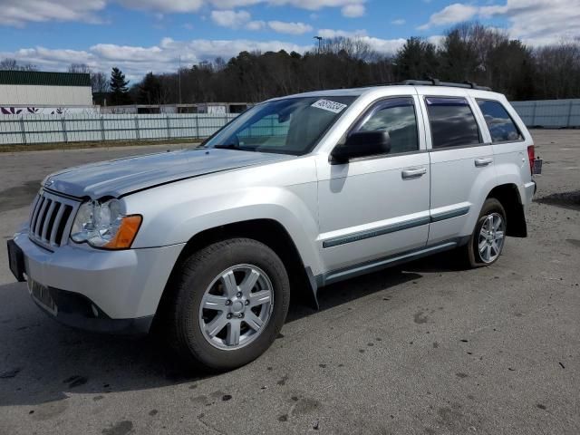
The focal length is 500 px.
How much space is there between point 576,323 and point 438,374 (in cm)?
147

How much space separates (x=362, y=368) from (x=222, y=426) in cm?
101

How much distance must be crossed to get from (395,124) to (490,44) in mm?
82184

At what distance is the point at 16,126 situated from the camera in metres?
30.0

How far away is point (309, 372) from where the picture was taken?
10.3ft

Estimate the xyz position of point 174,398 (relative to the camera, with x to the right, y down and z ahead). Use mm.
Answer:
(-673, 1053, 2902)

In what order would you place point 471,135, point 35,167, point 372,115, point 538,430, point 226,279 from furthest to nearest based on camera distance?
1. point 35,167
2. point 471,135
3. point 372,115
4. point 226,279
5. point 538,430

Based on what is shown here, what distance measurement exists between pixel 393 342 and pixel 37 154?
84.3 feet

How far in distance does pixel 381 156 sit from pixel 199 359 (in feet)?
6.64

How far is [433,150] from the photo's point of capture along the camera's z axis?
427 cm

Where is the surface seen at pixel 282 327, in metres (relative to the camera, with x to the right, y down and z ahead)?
(-0.06, 0.81, 3.64)

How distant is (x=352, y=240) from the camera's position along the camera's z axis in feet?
12.1

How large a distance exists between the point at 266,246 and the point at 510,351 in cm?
181

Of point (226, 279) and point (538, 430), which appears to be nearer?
point (538, 430)

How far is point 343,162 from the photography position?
358cm

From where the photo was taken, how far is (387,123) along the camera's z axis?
159 inches

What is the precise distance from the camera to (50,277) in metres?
2.87

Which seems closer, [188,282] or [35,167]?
[188,282]

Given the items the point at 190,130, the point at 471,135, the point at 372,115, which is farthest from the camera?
the point at 190,130

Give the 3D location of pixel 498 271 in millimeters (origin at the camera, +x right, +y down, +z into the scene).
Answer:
(2146, 554, 5121)

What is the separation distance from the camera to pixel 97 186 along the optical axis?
117 inches

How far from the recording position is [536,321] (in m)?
3.88

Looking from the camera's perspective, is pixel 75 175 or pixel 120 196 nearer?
pixel 120 196
